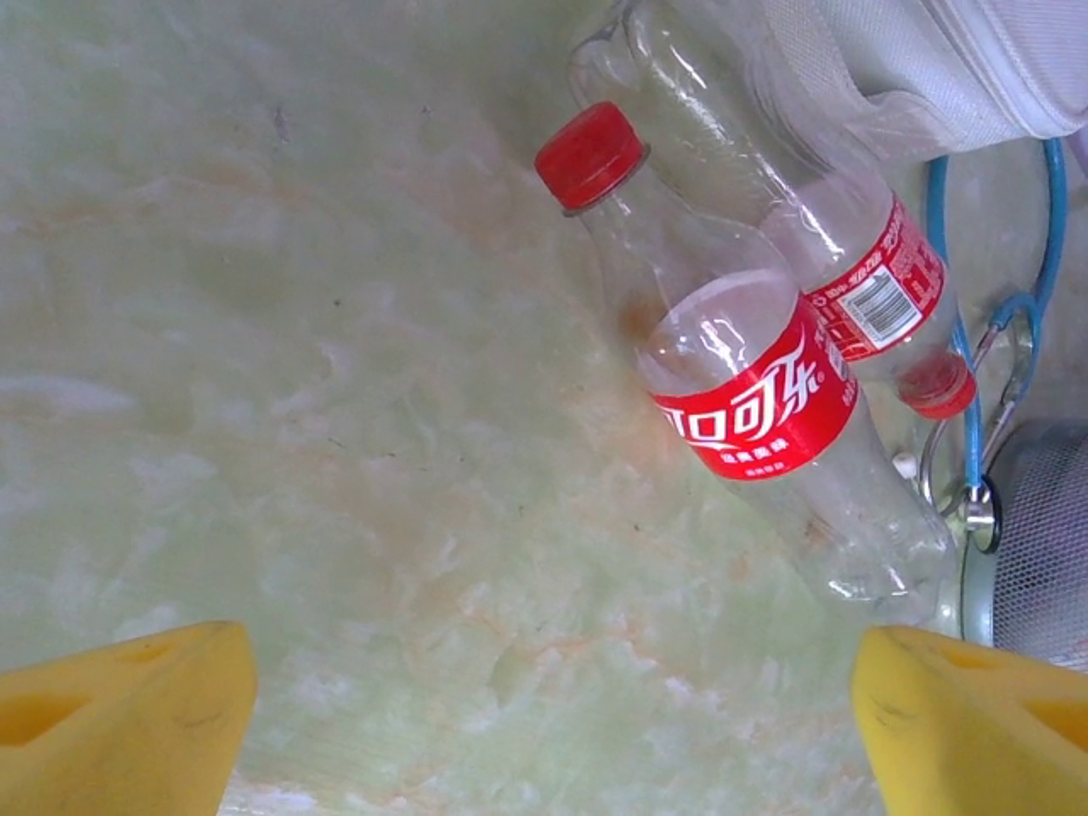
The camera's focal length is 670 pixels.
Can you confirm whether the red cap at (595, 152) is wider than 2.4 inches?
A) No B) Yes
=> A
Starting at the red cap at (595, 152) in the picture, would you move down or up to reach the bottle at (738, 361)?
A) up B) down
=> B
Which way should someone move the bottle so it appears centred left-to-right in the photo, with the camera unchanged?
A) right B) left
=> B
